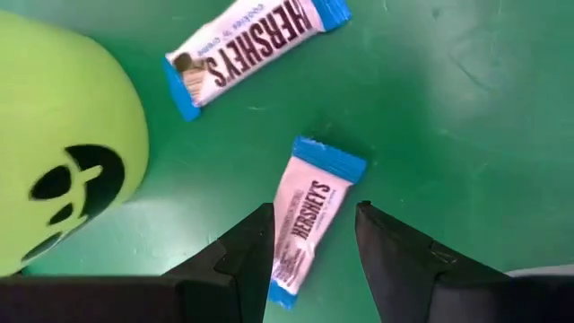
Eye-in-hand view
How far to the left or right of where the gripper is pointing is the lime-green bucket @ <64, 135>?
For the lime-green bucket @ <64, 135>: 4 inches left.

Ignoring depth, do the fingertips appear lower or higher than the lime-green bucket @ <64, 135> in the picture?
The fingertips are lower in the picture.

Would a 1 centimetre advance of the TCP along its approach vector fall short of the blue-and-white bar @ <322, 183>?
Yes.

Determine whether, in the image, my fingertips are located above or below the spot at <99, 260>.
In the image, the fingertips are above the spot at <99, 260>.

